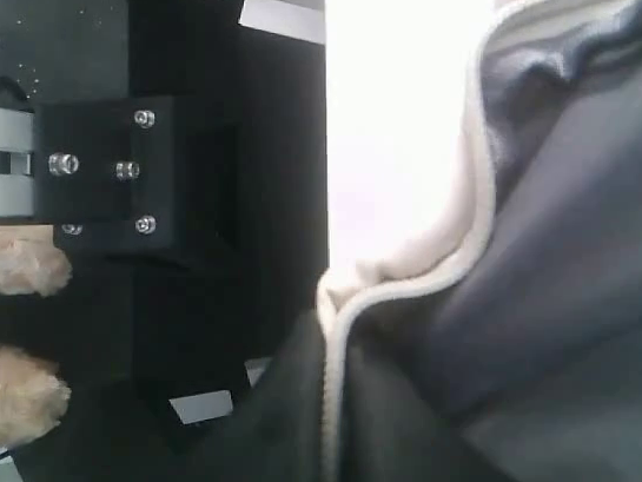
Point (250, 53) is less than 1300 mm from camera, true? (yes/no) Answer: yes
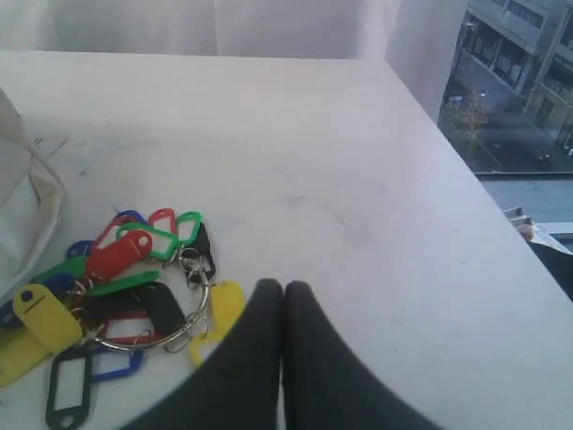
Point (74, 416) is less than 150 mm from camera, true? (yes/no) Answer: no
